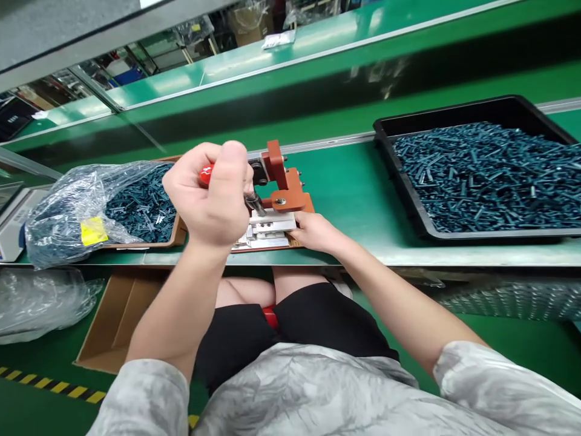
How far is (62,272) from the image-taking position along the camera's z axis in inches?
40.29

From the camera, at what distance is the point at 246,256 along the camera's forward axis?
0.405m

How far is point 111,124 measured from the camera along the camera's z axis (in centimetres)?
87.9

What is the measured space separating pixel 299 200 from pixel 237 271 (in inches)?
54.55

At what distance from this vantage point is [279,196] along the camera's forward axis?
304 millimetres

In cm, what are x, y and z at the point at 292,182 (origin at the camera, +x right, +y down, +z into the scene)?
(0.0, -7.7, 31.8)

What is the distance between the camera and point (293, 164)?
0.544 m

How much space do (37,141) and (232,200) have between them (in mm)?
2530

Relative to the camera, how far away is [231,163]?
0.358ft

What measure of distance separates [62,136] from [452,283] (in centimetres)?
243.2

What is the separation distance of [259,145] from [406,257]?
945 mm

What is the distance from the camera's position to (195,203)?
0.121 meters

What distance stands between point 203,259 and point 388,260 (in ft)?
1.146

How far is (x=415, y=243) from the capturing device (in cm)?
41.0

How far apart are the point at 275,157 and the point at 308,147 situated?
357mm

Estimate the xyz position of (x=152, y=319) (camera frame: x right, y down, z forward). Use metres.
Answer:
(-0.158, 0.156, 0.188)

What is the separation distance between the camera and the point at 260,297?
1.943 ft

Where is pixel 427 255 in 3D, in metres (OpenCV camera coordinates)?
(0.231, 0.087, 0.394)
